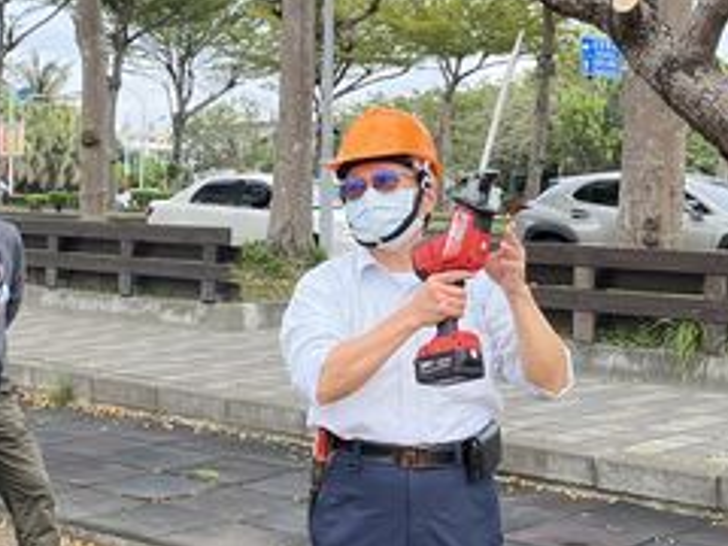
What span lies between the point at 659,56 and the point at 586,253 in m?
8.12

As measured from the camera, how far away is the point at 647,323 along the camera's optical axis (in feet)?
35.6

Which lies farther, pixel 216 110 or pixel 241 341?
pixel 216 110

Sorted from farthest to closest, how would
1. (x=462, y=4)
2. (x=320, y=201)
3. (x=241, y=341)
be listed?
1. (x=462, y=4)
2. (x=320, y=201)
3. (x=241, y=341)

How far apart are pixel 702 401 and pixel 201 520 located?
13.6ft

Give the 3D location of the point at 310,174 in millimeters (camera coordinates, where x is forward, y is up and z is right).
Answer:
(14094, 967, -525)

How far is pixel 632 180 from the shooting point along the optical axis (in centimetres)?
1198

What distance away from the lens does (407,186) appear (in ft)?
9.79

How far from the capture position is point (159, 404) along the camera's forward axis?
9.76 m

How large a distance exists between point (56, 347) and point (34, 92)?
157ft

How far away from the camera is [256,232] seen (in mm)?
19980

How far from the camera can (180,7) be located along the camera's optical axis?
121 feet

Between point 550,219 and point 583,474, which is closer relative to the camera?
point 583,474

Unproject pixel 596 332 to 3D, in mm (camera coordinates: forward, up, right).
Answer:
(10975, -433, 1705)

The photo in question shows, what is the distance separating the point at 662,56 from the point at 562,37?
31.0 meters

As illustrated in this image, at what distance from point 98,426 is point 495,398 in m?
6.65

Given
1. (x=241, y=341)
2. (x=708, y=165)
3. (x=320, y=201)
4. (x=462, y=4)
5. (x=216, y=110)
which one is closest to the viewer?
(x=241, y=341)

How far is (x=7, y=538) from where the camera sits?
6508 millimetres

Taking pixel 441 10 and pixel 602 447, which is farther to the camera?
pixel 441 10

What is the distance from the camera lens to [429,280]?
2.77m

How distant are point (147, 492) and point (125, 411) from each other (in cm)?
262

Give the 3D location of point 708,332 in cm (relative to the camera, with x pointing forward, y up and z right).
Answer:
(1040, -41, 238)

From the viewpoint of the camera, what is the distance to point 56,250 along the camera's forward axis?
1508 centimetres
